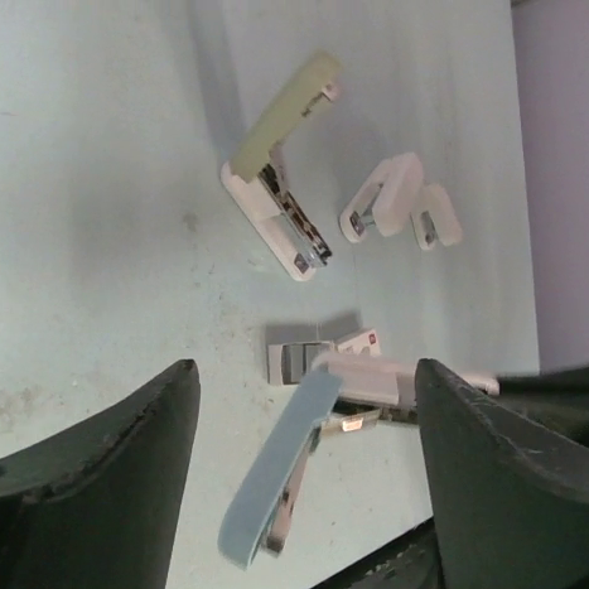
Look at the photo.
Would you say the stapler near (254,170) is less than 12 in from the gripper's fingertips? Yes.
